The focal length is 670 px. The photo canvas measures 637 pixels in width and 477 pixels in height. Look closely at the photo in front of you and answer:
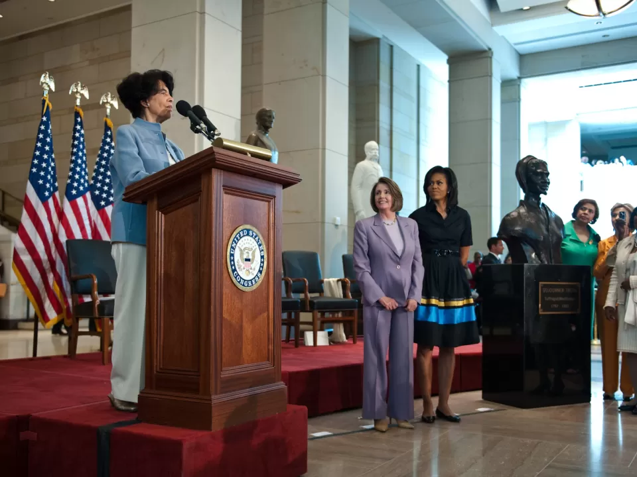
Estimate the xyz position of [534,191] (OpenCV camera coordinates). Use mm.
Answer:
(1544, -339, 4820)

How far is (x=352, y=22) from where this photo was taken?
12.1 meters

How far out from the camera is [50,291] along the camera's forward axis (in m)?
6.08

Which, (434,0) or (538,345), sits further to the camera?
(434,0)

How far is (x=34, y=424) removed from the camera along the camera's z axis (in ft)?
8.31

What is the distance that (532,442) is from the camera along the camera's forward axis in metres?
3.51

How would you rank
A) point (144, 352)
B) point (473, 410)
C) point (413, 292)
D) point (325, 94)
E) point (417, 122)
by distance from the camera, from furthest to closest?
point (417, 122) > point (325, 94) > point (473, 410) > point (413, 292) > point (144, 352)

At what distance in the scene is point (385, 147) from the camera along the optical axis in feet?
43.2

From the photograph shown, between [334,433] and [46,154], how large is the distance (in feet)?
14.1

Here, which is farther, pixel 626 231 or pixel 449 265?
pixel 626 231

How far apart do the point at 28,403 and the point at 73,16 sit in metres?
10.3

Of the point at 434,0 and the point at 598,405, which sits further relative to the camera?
the point at 434,0

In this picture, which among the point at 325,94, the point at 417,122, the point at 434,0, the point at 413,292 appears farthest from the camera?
the point at 417,122

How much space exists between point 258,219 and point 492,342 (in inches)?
110

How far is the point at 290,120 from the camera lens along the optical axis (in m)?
8.54

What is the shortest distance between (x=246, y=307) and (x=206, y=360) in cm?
26

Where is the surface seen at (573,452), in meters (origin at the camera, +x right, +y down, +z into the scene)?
(1.25, 1.05, 3.29)

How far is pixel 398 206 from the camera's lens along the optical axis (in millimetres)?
3908

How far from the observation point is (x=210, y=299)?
7.45 feet

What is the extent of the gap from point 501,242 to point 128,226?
8831 millimetres

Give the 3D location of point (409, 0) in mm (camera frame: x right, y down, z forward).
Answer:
(1429, -3727, 10562)

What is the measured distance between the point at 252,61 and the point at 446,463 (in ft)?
27.3

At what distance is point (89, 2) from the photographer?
11.0 meters
